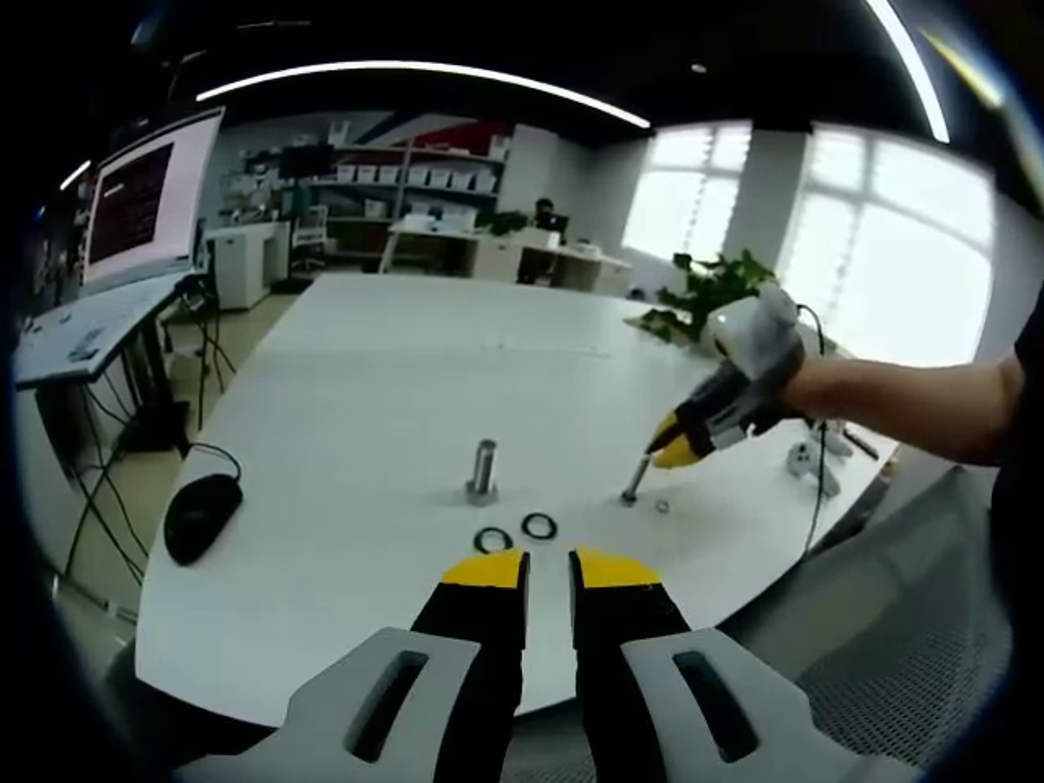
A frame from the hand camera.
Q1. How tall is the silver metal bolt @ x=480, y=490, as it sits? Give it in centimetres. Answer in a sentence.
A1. It's 6.4 cm tall.

